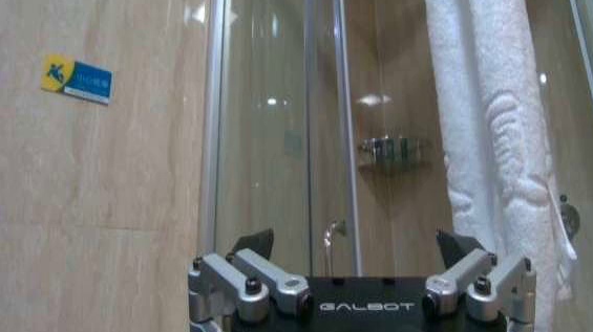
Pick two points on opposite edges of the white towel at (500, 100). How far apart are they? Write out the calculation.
True size ≈ 14.0 cm
Edges: (440, 113), (538, 92)
Apparent size = √((538 − 440)² + (113 − 92)²) = 100 px
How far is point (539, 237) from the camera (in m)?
0.375
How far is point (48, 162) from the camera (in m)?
0.656
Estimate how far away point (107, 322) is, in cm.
67.0
